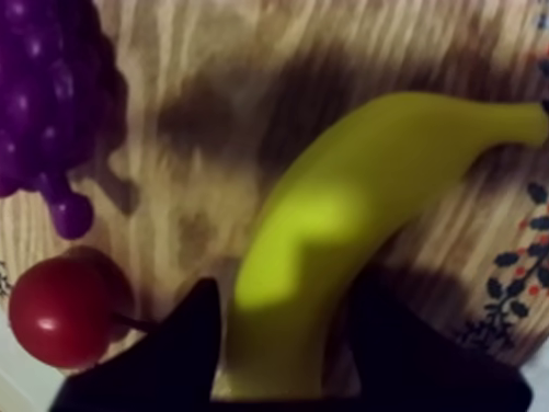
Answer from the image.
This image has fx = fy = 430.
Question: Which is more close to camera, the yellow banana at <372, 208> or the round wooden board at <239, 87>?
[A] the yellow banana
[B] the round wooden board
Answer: A

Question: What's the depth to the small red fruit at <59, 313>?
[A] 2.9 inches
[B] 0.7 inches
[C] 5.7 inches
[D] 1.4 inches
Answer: C

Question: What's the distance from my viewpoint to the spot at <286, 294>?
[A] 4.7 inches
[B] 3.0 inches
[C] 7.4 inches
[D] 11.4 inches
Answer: A

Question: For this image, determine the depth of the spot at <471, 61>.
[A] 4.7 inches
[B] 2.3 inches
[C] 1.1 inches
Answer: A

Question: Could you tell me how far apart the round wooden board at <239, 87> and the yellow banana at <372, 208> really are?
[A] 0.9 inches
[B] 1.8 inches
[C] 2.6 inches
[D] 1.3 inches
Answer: C

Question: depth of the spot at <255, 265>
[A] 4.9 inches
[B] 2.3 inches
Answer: A

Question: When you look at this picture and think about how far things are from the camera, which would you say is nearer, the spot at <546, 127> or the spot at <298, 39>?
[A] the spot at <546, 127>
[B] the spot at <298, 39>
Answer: A

